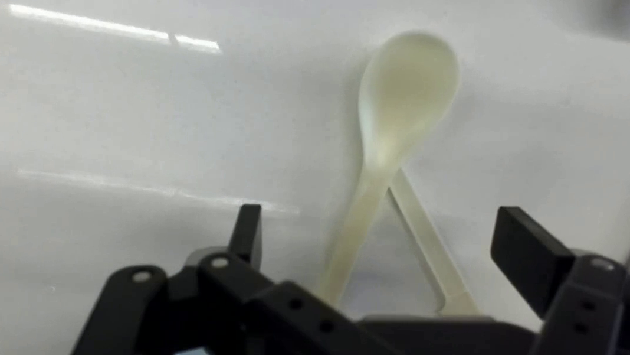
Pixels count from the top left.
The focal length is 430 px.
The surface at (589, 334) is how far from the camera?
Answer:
From the viewpoint of this photo, the surface at (589, 334) is 3.4 in away.
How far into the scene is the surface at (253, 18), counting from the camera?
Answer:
Looking through the camera, the surface at (253, 18) is about 6.3 in away.
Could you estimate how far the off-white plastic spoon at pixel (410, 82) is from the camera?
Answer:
The off-white plastic spoon at pixel (410, 82) is at a depth of 6.6 in.
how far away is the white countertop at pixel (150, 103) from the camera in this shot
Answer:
Along the camera's viewing axis, the white countertop at pixel (150, 103) is 6.6 in out.
